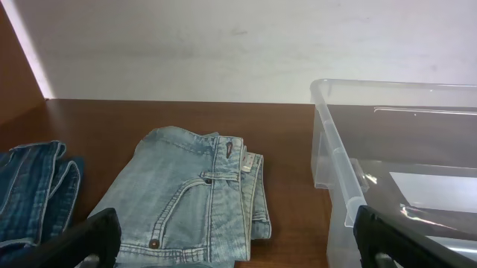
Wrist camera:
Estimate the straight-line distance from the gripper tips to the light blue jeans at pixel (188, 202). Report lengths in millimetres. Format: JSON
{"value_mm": 207}
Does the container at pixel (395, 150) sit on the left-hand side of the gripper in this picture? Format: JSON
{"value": false}
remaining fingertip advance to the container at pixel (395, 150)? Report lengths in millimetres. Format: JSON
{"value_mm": 265}
